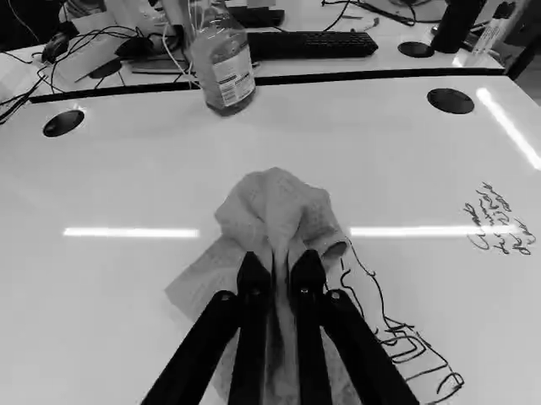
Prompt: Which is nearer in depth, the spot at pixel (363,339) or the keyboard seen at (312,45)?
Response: spot at pixel (363,339)

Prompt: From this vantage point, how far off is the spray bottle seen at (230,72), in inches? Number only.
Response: 14.0

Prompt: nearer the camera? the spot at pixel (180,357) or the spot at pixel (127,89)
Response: spot at pixel (180,357)

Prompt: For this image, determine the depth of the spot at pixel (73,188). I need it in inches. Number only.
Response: 13.1

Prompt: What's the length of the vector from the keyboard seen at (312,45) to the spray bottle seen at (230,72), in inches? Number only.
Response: 10.4

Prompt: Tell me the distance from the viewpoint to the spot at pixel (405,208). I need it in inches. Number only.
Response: 11.3

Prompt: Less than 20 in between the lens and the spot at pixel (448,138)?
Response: Yes

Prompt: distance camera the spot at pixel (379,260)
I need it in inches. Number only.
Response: 9.9

